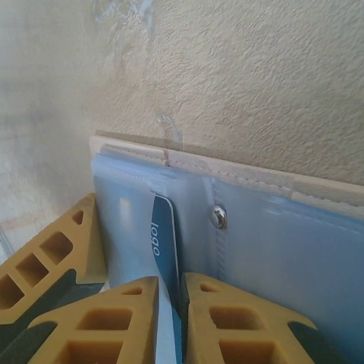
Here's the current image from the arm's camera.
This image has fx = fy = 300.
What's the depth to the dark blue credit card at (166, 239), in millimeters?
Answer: I'd estimate 99 millimetres.
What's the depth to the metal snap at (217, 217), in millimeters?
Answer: I'd estimate 88 millimetres.
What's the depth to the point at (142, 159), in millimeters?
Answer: I'd estimate 112 millimetres.
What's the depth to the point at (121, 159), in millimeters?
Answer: I'd estimate 117 millimetres.
